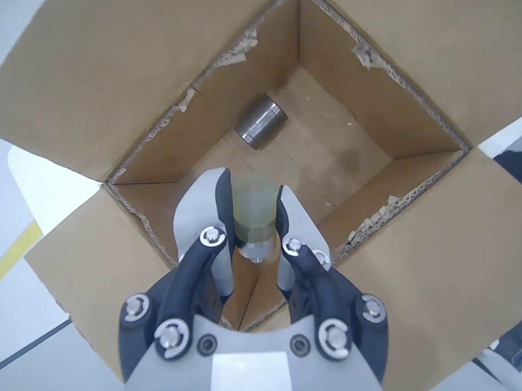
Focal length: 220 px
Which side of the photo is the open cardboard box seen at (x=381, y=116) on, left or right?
right
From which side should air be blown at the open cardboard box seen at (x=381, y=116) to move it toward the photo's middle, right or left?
right
